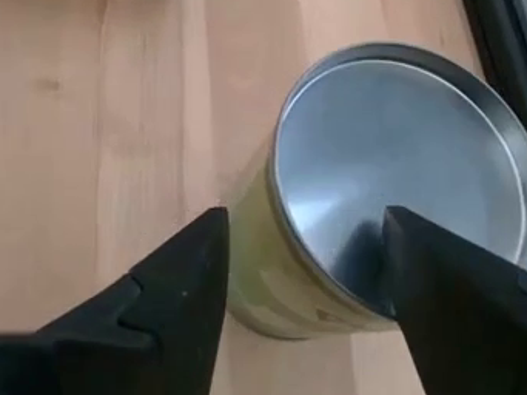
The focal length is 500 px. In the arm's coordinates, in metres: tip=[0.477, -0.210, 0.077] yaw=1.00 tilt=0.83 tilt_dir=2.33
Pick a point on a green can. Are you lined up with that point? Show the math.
Green can: at (387, 193)
Going straight down, the gripper lands at: (313, 240)
Error right in the image ≈ 0.017 m
Error up in the image ≈ 0.011 m
Image right, in the arm's axes = (cos(yaw), sin(yaw)) = (cos(1.00), sin(1.00)) = (0.540, 0.841)
Image up, in the arm's axes = (-sin(yaw), cos(yaw)) = (-0.841, 0.540)
Move = error right × image right + error up × image up = 0.017 × (0.540, 0.841) + 0.011 × (-0.841, 0.540) = (0.000, 0.020) m
New position = tip + move = (0.477, -0.210) + (0.000, 0.020) = (0.477, -0.190) m
Distance to move = √(0.000² + 0.020²) = 0.02000 m
Lined up (within 0.02 m)? 0.02000 ≥ 0.02, so no
